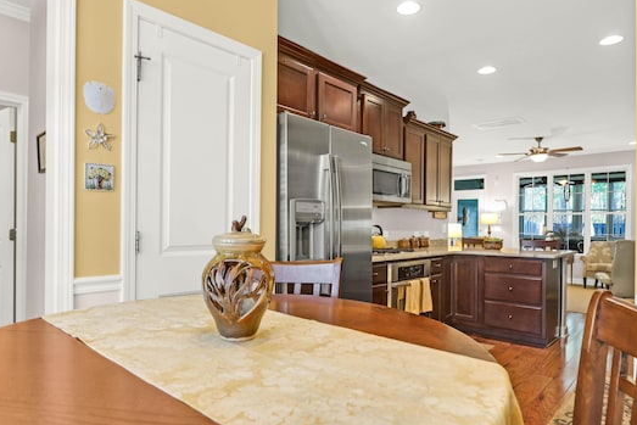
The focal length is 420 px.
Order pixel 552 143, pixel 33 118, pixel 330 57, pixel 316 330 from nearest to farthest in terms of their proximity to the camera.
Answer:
pixel 316 330, pixel 33 118, pixel 330 57, pixel 552 143

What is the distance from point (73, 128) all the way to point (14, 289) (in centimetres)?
181

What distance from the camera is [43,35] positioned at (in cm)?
241

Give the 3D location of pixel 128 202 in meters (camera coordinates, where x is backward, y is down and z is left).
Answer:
(-2.02, -0.05, 0.92)

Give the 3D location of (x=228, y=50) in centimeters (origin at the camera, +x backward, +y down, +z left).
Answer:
(-250, -95, 53)

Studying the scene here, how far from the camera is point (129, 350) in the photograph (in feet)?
2.98

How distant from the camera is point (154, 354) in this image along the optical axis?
875 millimetres

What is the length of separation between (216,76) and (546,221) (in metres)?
8.76

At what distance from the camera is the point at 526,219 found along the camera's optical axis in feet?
30.9

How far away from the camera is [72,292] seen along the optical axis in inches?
72.1

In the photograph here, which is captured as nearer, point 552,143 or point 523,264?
point 523,264

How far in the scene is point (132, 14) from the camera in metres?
2.06

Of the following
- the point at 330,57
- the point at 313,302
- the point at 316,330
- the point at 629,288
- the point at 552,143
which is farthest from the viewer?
the point at 552,143

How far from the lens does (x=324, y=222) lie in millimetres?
2843

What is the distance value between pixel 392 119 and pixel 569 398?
2854 millimetres

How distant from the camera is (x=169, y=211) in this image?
2202 millimetres

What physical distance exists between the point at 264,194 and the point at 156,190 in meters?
0.71

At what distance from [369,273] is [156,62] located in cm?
202

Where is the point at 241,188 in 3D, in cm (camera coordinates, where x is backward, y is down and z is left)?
(-254, -15, 46)

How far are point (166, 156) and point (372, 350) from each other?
168 cm

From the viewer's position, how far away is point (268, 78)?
2739 millimetres

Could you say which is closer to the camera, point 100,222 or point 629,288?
point 100,222

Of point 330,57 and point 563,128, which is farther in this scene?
point 563,128
